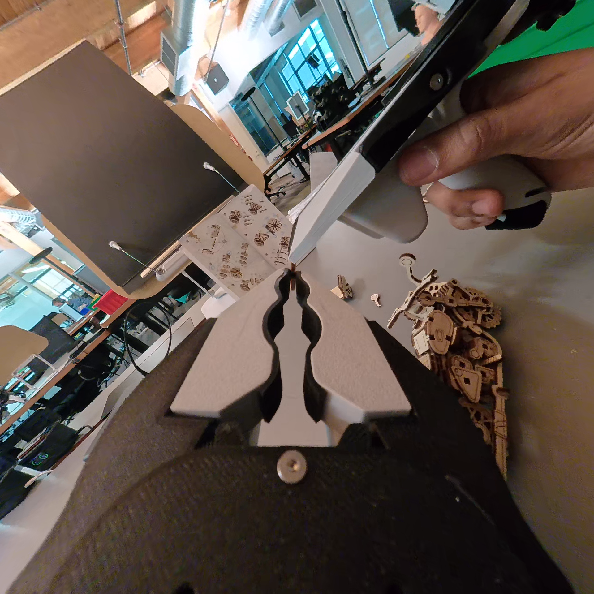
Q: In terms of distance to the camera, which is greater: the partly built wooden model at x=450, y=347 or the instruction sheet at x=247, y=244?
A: instruction sheet
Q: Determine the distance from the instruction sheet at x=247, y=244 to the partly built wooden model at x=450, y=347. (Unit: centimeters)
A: 36.1
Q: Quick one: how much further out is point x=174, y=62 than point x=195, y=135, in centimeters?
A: 352.0
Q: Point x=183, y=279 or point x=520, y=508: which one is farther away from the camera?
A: point x=183, y=279
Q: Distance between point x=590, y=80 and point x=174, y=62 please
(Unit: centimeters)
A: 572.3
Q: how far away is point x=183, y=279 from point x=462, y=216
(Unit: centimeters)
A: 236.1
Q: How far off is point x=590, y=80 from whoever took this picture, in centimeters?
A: 10.0
